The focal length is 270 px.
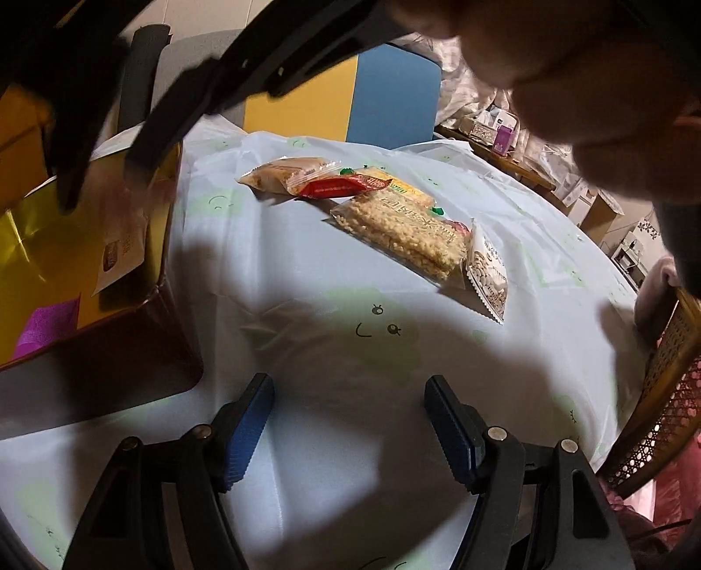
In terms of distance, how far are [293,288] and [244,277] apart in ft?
0.10

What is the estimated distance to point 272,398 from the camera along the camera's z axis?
105 millimetres

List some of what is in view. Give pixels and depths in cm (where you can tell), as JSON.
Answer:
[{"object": "crumbly biscuit packet", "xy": [285, 173], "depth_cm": 21.4}, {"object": "small nut packet", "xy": [489, 272], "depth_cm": 17.1}, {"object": "red packet", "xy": [342, 187], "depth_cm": 20.1}, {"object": "yellow cracker packet", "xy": [394, 184]}, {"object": "puffed-rice bar", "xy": [401, 232], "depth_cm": 18.3}]

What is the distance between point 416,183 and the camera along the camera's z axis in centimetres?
32.9

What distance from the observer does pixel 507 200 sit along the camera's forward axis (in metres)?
0.43

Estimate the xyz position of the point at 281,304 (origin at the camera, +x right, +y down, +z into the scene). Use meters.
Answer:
(-0.035, -0.001, 0.142)

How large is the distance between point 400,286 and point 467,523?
140 millimetres

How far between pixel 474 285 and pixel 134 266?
20.8cm

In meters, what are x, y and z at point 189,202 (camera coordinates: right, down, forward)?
(-0.137, -0.089, 0.191)

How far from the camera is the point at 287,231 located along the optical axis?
0.19 m

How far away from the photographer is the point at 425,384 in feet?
0.38

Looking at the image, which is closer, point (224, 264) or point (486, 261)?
point (224, 264)

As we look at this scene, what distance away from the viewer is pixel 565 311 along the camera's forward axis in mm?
210

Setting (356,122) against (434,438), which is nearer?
(434,438)

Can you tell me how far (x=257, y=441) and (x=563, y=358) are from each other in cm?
21.8

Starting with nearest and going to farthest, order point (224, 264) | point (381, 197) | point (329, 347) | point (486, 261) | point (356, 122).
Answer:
point (329, 347) → point (224, 264) → point (486, 261) → point (381, 197) → point (356, 122)

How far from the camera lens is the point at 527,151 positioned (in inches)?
41.71

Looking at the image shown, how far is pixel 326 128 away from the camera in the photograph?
80.3 centimetres
